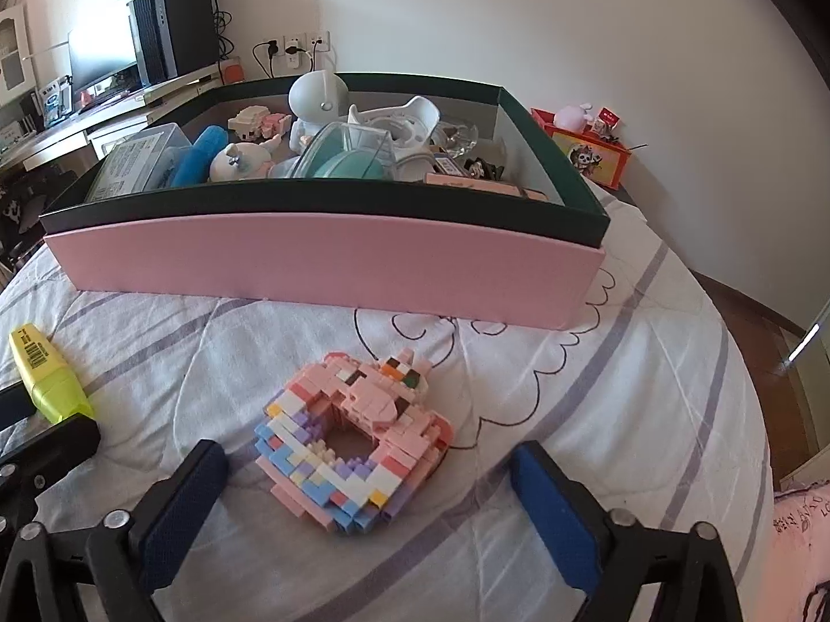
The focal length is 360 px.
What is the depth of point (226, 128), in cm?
27.8
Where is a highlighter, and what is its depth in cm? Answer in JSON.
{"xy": [67, 402], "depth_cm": 10.4}
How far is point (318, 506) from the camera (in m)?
0.08
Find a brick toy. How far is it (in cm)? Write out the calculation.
Pixel: (342, 392)
Edges: (291, 378), (418, 487)
Size in the image = √((418 − 291)² + (487 − 378)²) = 167 px
Actual size ≈ 4.8 cm
Distance from the camera = focal length × actual size / size in the image = 360 × 4.8 / 167 = 10.3 cm
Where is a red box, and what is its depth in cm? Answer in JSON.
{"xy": [601, 161], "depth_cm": 83.8}
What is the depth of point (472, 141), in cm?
23.8
